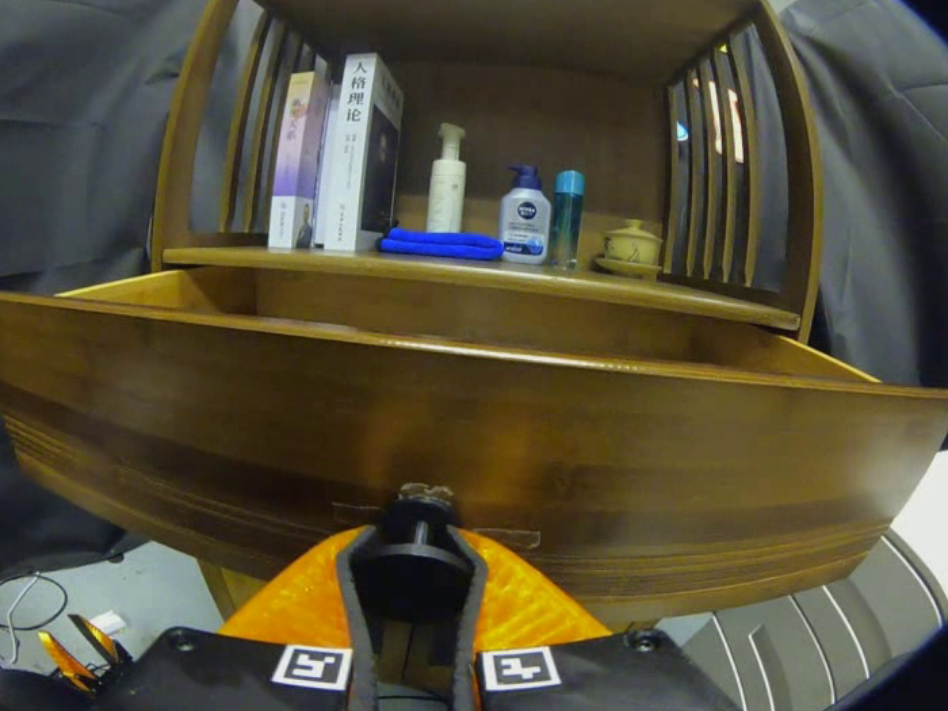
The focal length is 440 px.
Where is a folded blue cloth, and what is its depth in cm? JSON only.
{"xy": [439, 245], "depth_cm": 46.6}
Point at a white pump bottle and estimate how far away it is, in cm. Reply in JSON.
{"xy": [448, 180], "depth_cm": 50.4}
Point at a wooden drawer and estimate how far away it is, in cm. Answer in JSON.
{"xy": [466, 432], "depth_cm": 14.4}
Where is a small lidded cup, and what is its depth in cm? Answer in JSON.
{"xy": [634, 251], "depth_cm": 49.0}
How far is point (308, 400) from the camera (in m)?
0.14
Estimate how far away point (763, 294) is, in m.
0.30
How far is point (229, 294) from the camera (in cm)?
40.3
